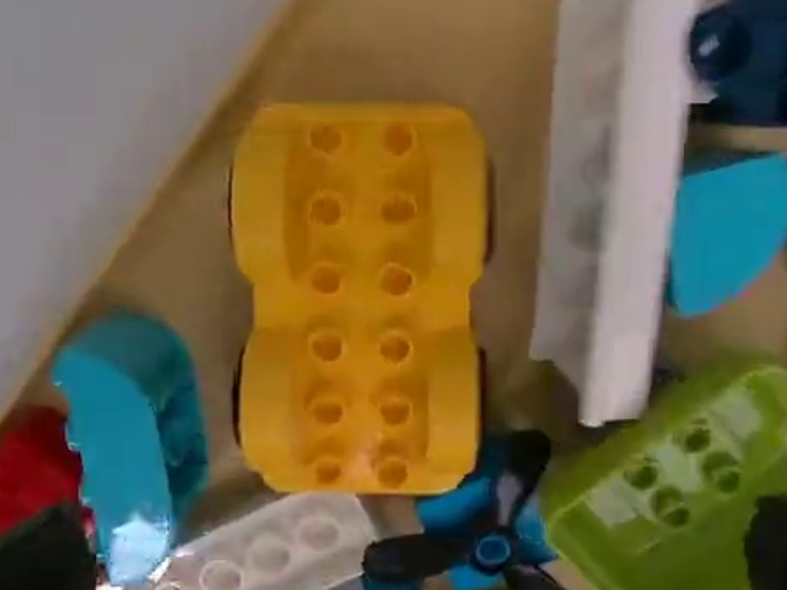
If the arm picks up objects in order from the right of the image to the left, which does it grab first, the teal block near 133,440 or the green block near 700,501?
the green block
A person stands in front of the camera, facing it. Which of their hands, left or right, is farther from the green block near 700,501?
right
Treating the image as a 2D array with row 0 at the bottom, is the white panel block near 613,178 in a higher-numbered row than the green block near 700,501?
yes
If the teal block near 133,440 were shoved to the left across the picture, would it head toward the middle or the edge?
the edge
